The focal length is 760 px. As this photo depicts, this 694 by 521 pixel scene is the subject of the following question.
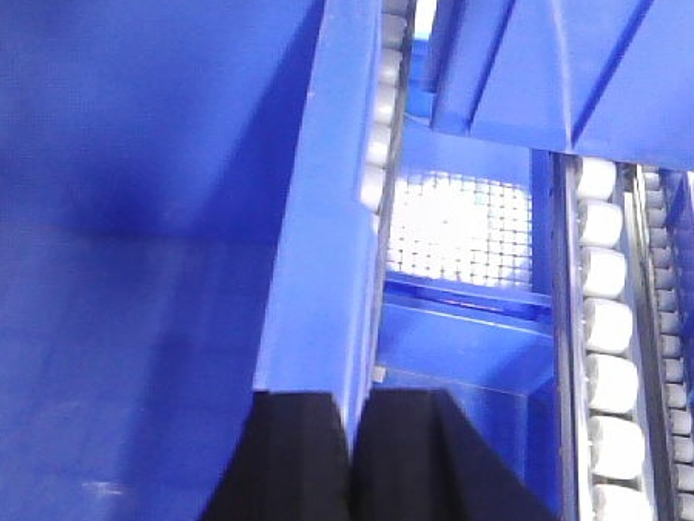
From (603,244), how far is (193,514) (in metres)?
0.284

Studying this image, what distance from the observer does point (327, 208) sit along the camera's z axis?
211mm

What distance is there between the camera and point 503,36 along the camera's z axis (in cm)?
41.0

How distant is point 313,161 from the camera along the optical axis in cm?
22.7

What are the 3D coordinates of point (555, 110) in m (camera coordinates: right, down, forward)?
(0.126, -0.091, 0.462)

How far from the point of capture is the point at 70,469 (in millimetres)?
332

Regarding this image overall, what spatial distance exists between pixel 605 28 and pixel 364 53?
19.6cm

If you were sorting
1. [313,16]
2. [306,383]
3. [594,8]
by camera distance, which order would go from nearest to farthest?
1. [306,383]
2. [313,16]
3. [594,8]

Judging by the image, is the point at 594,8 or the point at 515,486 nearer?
the point at 515,486

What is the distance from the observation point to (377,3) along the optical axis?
0.276 metres

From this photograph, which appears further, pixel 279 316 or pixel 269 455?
pixel 279 316

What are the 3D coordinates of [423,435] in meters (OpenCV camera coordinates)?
(0.010, 0.023, 0.102)

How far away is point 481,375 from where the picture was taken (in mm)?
911

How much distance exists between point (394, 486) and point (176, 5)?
230 mm

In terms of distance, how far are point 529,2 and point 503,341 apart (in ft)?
1.723

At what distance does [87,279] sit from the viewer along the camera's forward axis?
0.393m

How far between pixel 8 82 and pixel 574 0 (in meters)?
0.275

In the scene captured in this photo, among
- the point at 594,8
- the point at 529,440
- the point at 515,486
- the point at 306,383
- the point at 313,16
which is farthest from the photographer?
the point at 529,440

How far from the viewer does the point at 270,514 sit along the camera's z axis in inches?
3.44

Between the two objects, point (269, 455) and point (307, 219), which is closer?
point (269, 455)

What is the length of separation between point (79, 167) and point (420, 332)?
56.6 centimetres

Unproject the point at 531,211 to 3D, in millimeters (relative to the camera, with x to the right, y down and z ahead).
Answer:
(243, -65, 1011)

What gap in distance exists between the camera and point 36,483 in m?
0.327
